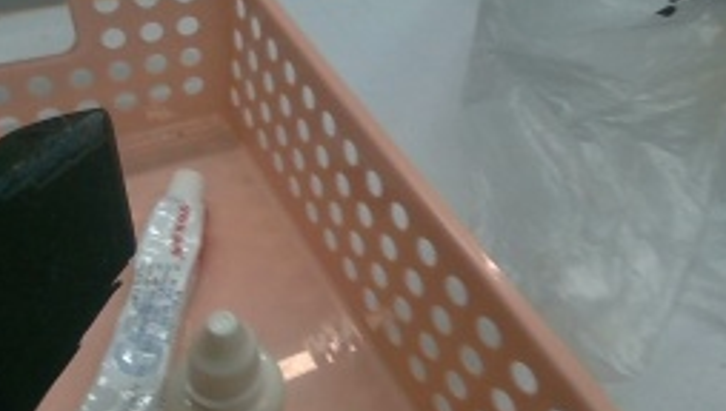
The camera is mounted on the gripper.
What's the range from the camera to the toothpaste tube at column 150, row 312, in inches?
8 in

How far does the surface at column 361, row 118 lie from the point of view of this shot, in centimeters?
20 cm

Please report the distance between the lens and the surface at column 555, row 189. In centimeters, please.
30 cm

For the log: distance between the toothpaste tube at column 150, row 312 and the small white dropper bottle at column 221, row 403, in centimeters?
7 cm

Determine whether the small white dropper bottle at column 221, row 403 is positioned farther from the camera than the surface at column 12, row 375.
yep

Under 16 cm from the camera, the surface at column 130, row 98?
nope

